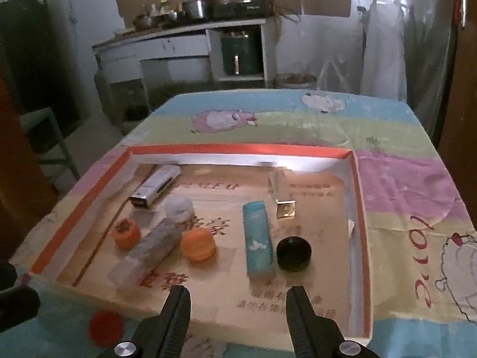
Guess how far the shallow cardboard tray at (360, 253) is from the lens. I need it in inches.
Looking through the camera, the shallow cardboard tray at (360, 253) is about 8.9 in away.

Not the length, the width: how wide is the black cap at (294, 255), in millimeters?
A grasp on the black cap at (294, 255) requires a jaw opening of about 30 mm.

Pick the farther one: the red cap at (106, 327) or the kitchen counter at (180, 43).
In this photo, of the red cap at (106, 327) and the kitchen counter at (180, 43), the more distant one is the kitchen counter.

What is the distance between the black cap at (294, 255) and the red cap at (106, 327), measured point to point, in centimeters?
From the black cap at (294, 255) to the red cap at (106, 327) it is 16.9 cm.

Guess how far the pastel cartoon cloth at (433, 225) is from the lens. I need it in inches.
The camera is separated from the pastel cartoon cloth at (433, 225) by 10.3 in.

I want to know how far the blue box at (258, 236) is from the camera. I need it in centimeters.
Looking through the camera, the blue box at (258, 236) is about 25.5 cm away.

